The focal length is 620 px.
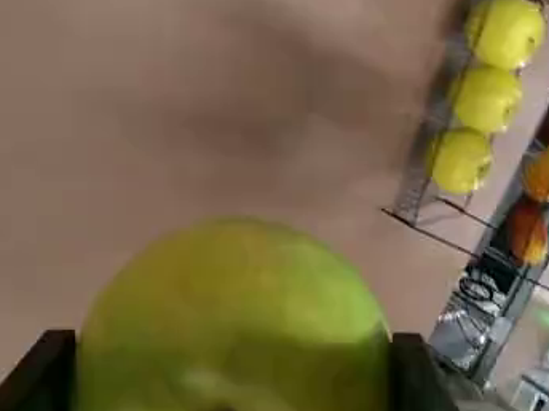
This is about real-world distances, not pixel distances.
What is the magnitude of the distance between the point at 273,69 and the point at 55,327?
373 millimetres

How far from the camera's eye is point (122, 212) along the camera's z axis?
65.6cm

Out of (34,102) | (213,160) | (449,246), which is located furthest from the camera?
(449,246)

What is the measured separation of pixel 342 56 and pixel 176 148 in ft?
0.87

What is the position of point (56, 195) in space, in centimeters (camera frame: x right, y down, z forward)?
(-20.7, -1.0, 58.8)

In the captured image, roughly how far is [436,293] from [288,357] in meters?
1.34

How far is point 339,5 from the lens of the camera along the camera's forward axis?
74.1 cm

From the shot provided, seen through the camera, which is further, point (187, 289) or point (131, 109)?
point (131, 109)

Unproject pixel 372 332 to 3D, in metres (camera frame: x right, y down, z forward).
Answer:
(0.022, 0.028, 0.143)

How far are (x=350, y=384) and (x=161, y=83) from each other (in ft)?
1.71

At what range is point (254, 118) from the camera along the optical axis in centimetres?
73.1

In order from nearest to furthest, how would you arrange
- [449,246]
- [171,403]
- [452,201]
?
[171,403] → [452,201] → [449,246]

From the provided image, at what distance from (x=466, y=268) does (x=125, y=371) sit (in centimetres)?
147.1

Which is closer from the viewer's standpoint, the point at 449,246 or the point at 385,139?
the point at 385,139

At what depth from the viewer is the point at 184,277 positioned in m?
0.14

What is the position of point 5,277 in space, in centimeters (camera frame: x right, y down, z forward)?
(-25.6, 6.8, 59.3)

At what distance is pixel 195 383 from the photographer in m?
0.13

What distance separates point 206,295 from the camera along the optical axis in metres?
0.13

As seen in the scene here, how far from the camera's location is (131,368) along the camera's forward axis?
13.2 centimetres

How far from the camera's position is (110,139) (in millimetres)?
602

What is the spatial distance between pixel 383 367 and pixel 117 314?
0.06 meters

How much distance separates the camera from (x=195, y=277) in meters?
0.14
